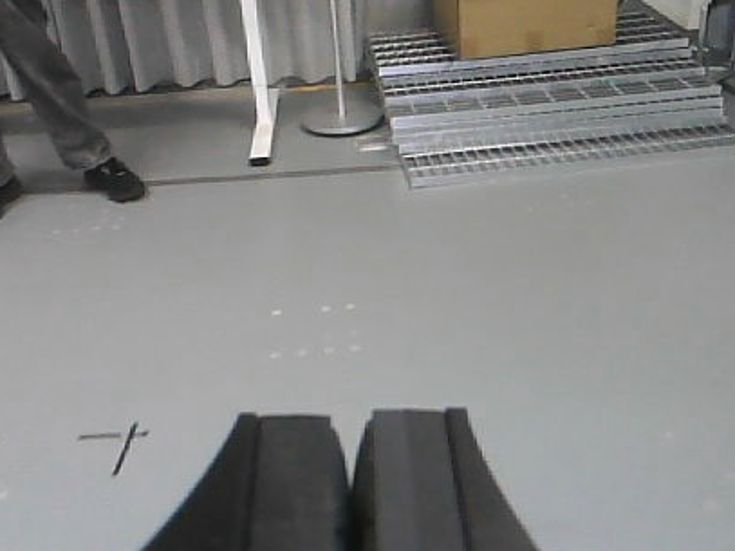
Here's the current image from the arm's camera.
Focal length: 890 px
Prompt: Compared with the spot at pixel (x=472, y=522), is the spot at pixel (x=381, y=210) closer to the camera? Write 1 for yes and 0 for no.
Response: 0

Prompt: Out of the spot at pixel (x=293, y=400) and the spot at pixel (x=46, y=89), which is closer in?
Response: Comparing the spot at pixel (x=293, y=400) and the spot at pixel (x=46, y=89), the smaller distance from the camera belongs to the spot at pixel (x=293, y=400).

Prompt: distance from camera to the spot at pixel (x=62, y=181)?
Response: From the viewpoint of this photo, the spot at pixel (x=62, y=181) is 261 centimeters away.

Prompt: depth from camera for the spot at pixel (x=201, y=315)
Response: The spot at pixel (x=201, y=315) has a depth from the camera of 190 centimeters.

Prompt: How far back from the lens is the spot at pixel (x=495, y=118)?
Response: The distance from the camera to the spot at pixel (x=495, y=118) is 253 centimeters.

